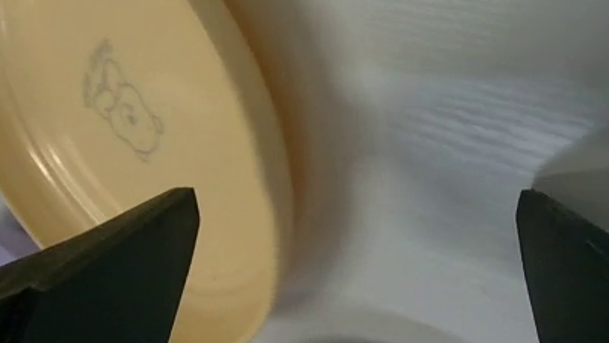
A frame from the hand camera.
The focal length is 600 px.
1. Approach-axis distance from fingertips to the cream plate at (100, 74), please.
approx. 0.083 meters
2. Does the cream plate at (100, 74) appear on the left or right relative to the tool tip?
left
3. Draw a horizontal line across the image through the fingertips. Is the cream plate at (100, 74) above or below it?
above
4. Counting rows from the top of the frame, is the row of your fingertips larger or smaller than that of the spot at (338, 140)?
larger
